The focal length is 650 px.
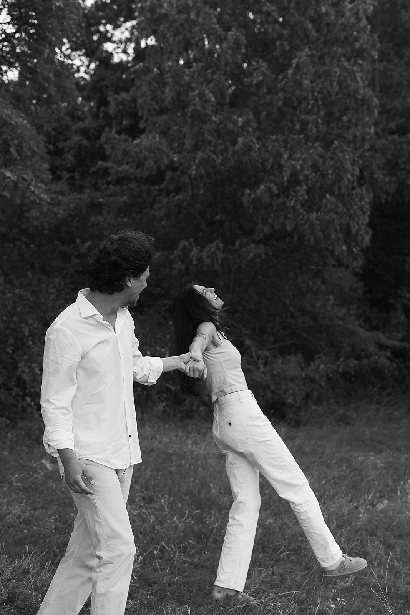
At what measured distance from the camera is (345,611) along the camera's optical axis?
411 centimetres

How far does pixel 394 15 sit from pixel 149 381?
11.7 metres

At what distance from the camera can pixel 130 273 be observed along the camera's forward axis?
3.15 m

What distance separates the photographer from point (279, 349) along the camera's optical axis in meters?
12.2

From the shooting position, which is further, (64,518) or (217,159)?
(217,159)

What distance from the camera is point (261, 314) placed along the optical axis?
1165 cm

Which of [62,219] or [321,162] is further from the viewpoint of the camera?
[62,219]

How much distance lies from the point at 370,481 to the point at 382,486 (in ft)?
0.73

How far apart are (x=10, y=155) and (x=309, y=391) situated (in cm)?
620

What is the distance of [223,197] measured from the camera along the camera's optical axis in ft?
34.9

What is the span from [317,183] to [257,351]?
304 cm

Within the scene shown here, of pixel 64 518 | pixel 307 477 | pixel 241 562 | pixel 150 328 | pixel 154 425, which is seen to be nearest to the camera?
pixel 241 562

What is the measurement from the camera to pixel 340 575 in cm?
443

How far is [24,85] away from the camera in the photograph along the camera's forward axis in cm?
861

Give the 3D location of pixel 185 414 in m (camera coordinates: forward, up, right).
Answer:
(10.50, -1.72, -0.31)

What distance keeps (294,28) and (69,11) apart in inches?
163

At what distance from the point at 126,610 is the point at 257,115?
27.2 ft

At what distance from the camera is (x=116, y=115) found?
12695 mm

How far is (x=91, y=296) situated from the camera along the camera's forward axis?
10.5 ft

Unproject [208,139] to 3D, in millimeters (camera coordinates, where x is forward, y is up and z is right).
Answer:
(9820, 2525, 58)

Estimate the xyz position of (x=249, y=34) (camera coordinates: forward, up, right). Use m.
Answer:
(10.57, 4.43, 0.72)

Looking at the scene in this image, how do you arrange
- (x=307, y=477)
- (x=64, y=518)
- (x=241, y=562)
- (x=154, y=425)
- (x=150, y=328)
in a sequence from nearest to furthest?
(x=241, y=562) < (x=64, y=518) < (x=307, y=477) < (x=154, y=425) < (x=150, y=328)

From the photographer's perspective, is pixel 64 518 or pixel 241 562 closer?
pixel 241 562
